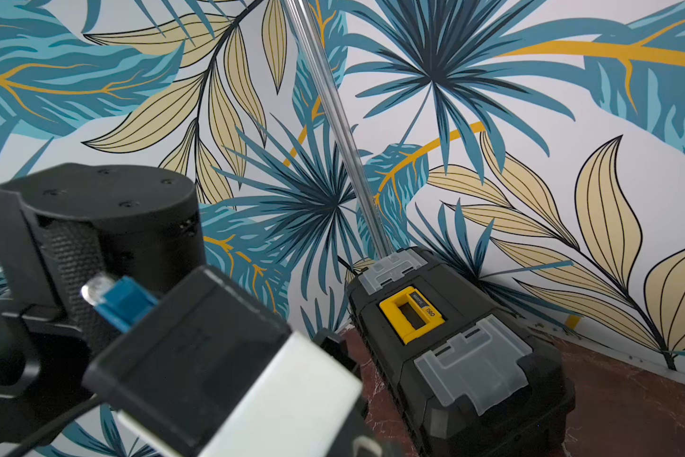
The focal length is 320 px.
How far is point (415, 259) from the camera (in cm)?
65.1
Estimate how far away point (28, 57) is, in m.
0.47
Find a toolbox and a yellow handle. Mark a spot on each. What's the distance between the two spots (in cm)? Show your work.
Toolbox: at (482, 390), depth ≈ 37.1 cm
Yellow handle: at (409, 297), depth ≈ 56.0 cm
Difference in the image plane ≈ 11.0 cm
Depth difference = 56.0 - 37.1 = 18.9 cm
Distance = √(difference in the image plane² + depth difference²) = √(11.0² + 18.9²) = 21.9 cm
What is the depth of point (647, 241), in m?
0.45
